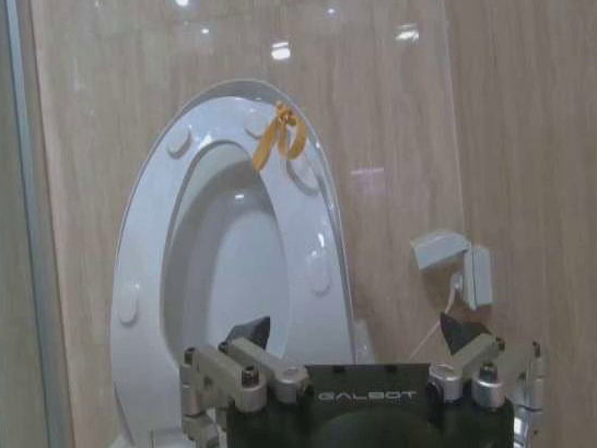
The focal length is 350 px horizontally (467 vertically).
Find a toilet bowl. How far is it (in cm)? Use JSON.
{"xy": [229, 245], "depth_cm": 63.8}
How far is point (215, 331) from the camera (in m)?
0.62
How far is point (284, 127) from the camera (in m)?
0.57
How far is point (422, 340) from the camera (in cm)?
85.7
